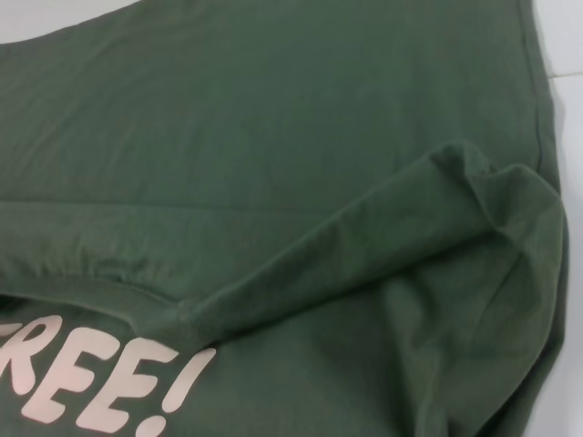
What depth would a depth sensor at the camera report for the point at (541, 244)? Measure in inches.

Maybe 9.3in.

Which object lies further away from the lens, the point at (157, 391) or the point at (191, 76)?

The point at (191, 76), I'd say.

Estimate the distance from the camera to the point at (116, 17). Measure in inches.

21.6in.

